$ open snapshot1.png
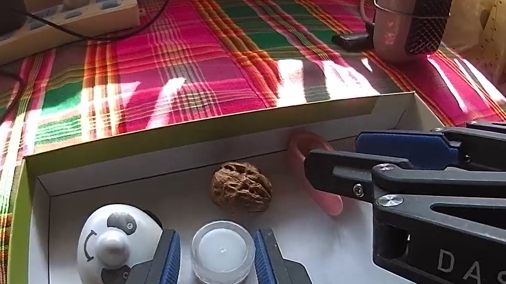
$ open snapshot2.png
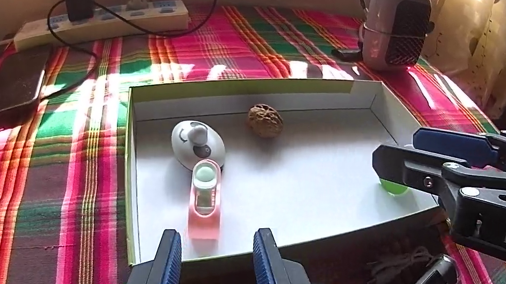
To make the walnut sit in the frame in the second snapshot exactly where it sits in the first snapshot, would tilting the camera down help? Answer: No
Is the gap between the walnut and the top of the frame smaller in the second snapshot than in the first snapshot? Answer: Yes
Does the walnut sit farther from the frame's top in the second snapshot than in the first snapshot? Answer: No
